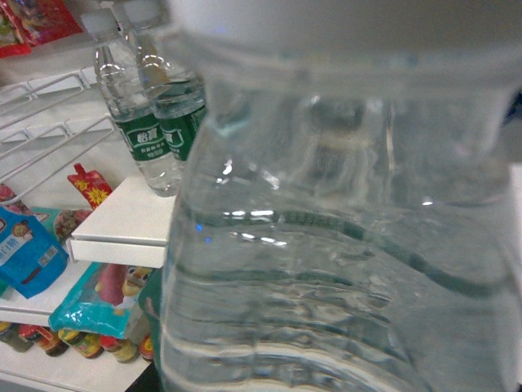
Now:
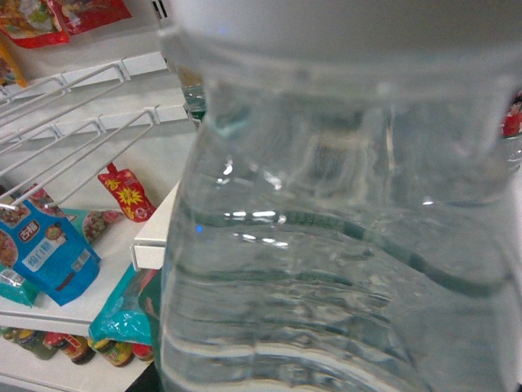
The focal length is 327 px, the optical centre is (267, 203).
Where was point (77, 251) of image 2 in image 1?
[44, 248]
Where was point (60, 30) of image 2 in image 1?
[22, 42]
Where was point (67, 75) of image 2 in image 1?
[32, 83]
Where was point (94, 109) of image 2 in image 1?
[60, 114]
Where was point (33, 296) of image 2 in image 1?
[2, 289]
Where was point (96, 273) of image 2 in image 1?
[63, 269]
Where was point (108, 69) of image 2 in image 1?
[69, 78]
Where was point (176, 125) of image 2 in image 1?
hidden
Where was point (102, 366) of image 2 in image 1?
[73, 357]
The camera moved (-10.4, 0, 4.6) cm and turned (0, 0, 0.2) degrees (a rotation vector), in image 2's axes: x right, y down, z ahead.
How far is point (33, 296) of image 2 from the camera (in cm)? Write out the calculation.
In image 1: (2, 289)
Lens distortion: small
Corrected for the turn = (2, 289) rotated by (0, 0, -0.2) degrees = (2, 290)
Parallax in x = 2 - 33 = -31 px
Pixels from centre = 2 - 267 = -265 px
Depth = (focal length * move right - pixels from centre * move ahead) / parallax = (327 * (-10.4) - (-265) * 4.6) / (-31) = (-3400.8 - (-1219)) / (-31) = -2181.8 / (-31) = 70.4 cm
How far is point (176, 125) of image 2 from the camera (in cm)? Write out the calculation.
In image 1: hidden, so can't triangulate
Depth by eye: about 69.2 cm
